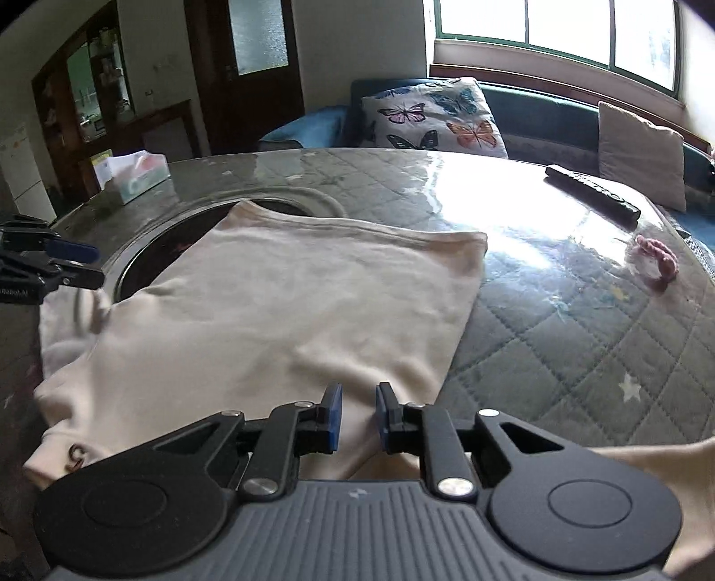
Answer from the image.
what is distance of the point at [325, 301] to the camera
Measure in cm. The point at [325, 301] sits about 24.1 cm away.
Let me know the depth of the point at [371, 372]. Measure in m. The camera is 0.188 m from the point at [371, 372].
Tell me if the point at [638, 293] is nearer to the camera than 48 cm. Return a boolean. True
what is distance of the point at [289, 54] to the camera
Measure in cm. I'd say 160.1 cm.
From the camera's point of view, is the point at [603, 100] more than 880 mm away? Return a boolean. True
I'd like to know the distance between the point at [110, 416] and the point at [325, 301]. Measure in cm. Best guess: 17.7 cm.
